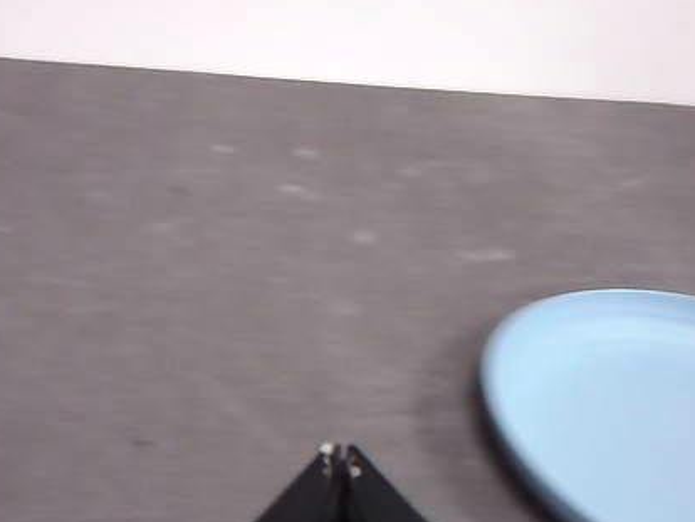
1. Report the point-to-point distance between the plate at 687,445 and pixel 435,150.
(1) 14.5 inches (2) 24.1 inches
(1)
2. Compute the depth difference, pixel 20,114 minus the plate at 687,445.
(1) 4.9 inches (2) 10.6 inches
(2)
3. So how far is pixel 94,114 from pixel 637,375?
(1) 18.1 inches (2) 9.2 inches (3) 12.9 inches (4) 6.6 inches
(1)
4. Estimate the true distance between pixel 20,114 and pixel 543,514.
(1) 41.4 inches (2) 19.7 inches (3) 87.0 inches
(2)
5. How much distance separates the camera from pixel 637,375?
(1) 14.8 inches (2) 8.2 inches
(1)
6. what is distance of pixel 94,114 to the camera
(1) 9.9 inches (2) 24.6 inches (3) 15.6 inches (4) 38.7 inches
(2)
